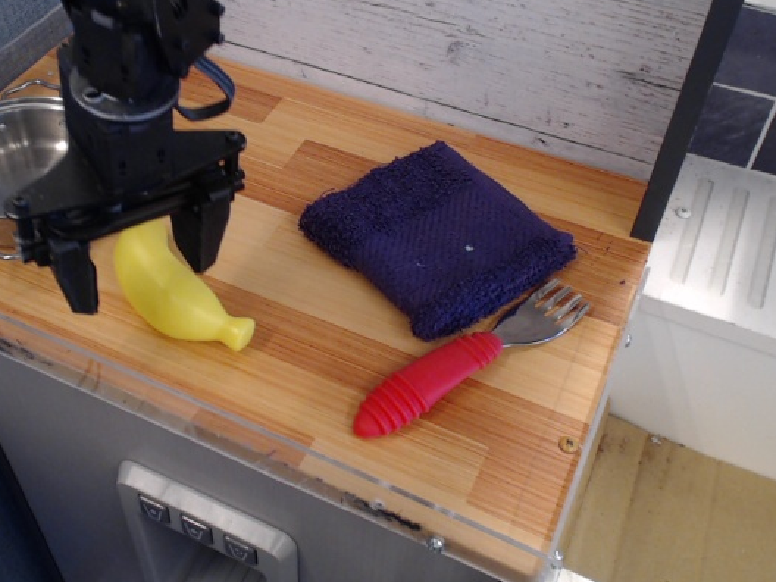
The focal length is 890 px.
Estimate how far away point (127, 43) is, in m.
0.301
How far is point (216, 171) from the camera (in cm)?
38.2
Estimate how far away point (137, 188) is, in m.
0.355
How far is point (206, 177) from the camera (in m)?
0.381
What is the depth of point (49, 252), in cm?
35.8
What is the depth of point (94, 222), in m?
0.364
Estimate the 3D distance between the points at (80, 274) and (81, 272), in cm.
0.1
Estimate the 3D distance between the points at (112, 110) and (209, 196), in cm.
7.5
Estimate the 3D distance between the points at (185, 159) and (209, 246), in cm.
4.9
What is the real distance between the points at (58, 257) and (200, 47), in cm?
10.2
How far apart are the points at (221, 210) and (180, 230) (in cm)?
3.9
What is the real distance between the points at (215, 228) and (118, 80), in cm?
9.8
